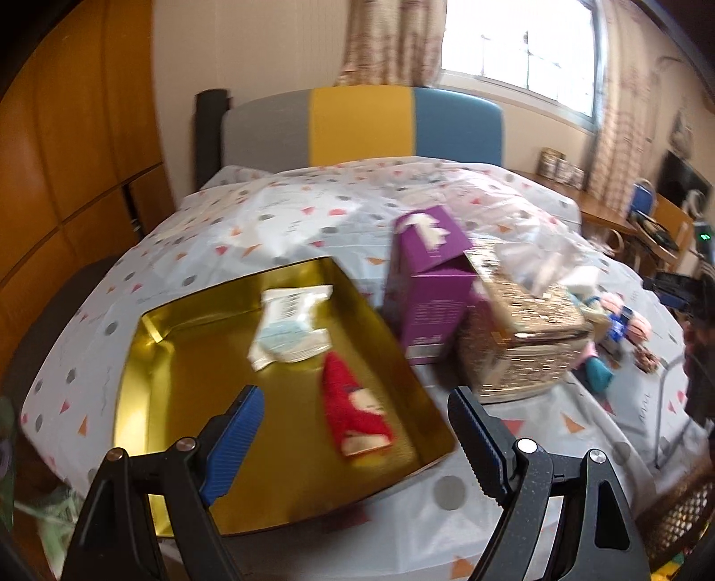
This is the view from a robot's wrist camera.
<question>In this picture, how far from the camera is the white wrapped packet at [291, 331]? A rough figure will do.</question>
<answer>0.27 m</answer>
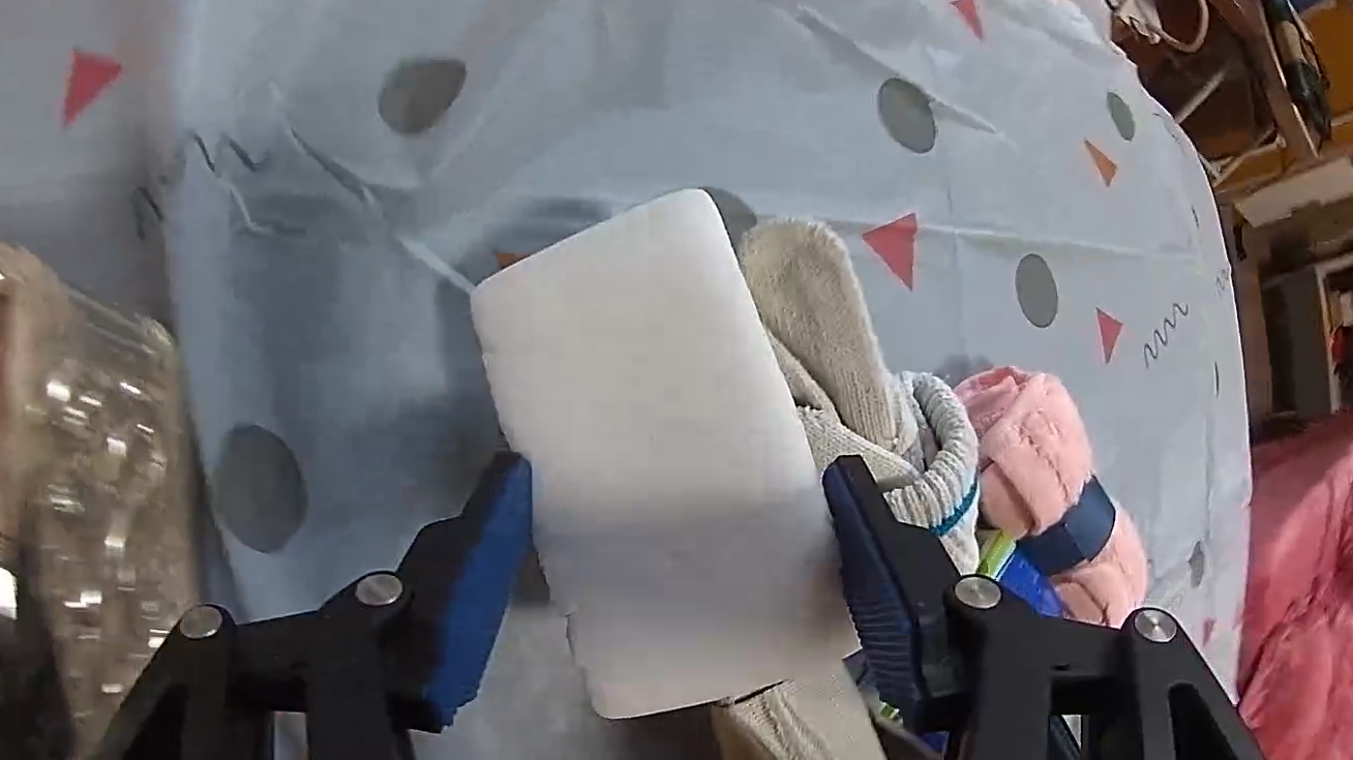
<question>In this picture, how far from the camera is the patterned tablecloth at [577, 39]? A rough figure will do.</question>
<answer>0.17 m</answer>
